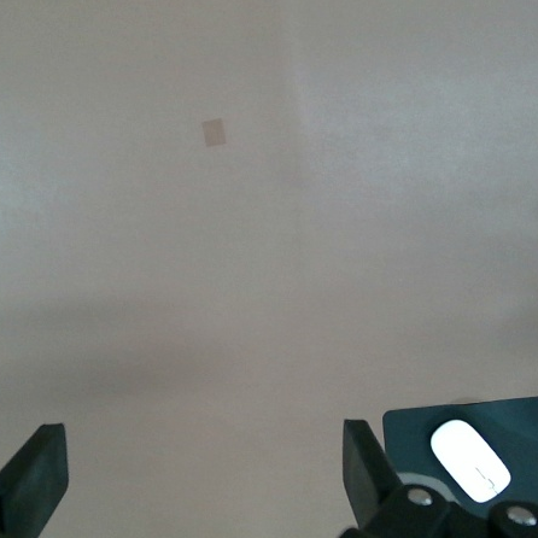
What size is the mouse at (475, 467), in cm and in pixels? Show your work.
Real size ≈ 10.3 cm
Opposite edges: (441, 427), (497, 492)
Size in pixels = sqrt((497 - 441)^2 + (492 - 427)^2) = 86 px
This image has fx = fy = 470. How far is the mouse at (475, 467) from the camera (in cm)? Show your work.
Depth = focal length * real size / size in pixels = 470 * 10.3 / 86 = 56.3 cm
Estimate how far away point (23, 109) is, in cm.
54.4
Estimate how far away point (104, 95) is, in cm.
54.1
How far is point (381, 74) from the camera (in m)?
0.535
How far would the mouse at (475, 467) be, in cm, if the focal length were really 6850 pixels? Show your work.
Depth = focal length * real size / size in pixels = 6850 * 10.3 / 86 = 820.4 cm
